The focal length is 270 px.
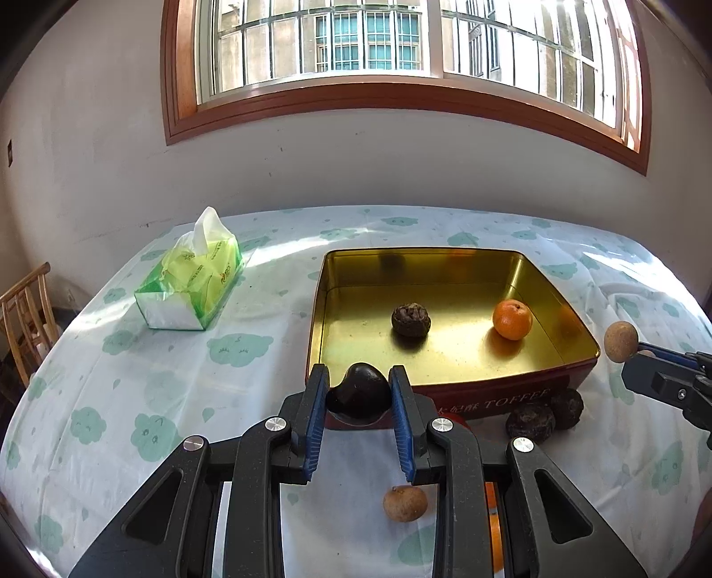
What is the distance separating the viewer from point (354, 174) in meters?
0.623

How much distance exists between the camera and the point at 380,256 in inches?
11.62

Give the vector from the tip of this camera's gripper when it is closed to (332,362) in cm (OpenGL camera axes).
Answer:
(-2.1, -1.8, -9.9)

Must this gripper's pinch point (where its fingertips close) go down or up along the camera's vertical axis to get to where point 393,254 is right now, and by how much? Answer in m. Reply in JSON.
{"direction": "up", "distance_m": 0.085}

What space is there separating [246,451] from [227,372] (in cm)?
17.8

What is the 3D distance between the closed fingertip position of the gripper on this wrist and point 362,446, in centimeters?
7.6

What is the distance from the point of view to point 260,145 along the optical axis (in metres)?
0.587

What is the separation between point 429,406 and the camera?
0.092m

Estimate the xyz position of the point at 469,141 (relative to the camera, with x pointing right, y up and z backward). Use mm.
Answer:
(271, 386, -542)

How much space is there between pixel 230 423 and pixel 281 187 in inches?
24.50

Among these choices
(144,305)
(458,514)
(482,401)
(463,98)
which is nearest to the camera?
(458,514)

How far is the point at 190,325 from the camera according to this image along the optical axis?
0.844 ft

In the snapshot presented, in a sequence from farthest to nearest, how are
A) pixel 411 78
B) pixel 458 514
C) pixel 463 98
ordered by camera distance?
pixel 411 78 → pixel 463 98 → pixel 458 514

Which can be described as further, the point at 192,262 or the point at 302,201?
the point at 302,201

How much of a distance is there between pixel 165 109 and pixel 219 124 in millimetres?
211

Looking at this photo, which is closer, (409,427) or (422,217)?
(409,427)

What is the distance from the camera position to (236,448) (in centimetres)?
7.1

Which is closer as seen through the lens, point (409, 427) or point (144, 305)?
point (409, 427)

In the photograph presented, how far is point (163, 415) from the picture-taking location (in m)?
0.177

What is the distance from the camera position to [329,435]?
0.176 metres

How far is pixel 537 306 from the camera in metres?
0.259

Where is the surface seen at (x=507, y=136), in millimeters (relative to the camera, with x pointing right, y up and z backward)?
(375, 409, -515)

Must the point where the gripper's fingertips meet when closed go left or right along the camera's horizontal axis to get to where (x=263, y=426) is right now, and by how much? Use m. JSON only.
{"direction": "left", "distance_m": 0.029}

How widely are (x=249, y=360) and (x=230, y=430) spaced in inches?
2.84

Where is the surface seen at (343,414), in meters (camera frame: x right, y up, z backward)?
(-0.006, -0.047, -0.107)

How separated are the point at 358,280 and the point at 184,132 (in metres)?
0.702

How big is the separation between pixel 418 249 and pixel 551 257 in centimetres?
27.8
